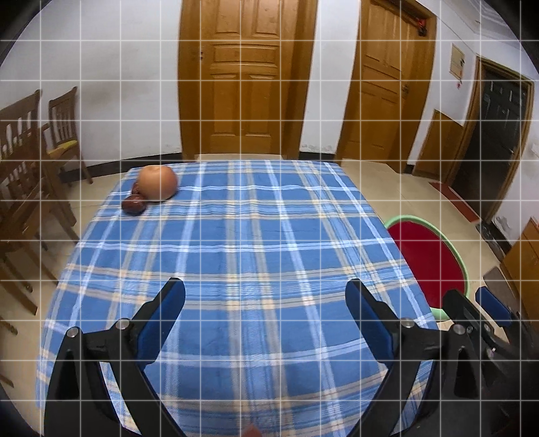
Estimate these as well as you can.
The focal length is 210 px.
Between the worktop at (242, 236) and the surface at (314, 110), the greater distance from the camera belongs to the surface at (314, 110).
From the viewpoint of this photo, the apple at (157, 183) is 1.0 feet away.
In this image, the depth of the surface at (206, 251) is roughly 0.9 feet.
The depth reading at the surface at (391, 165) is 6.7 feet.
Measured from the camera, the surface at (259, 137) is 5.7 feet away.
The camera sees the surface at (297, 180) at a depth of 1.4 feet.
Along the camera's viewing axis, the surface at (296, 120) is 4.9 feet out.
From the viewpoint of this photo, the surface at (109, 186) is 4.4 feet away.
